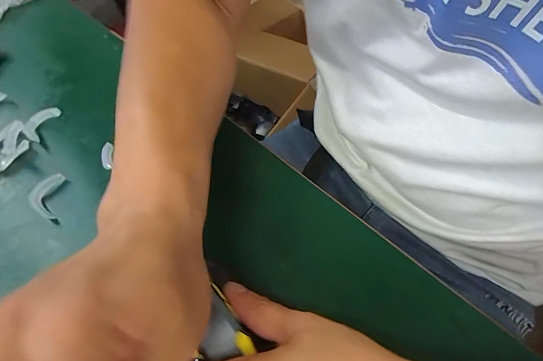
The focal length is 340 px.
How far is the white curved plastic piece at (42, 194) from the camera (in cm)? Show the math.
Edge pixels: (58, 173), (58, 225)
Physical size ~ 4.6 cm
Apparent size = 225 - 173 = 52 px
Distance from the camera = focal length * physical size / apparent size = 340 * 4.6 / 52 = 30.1 cm
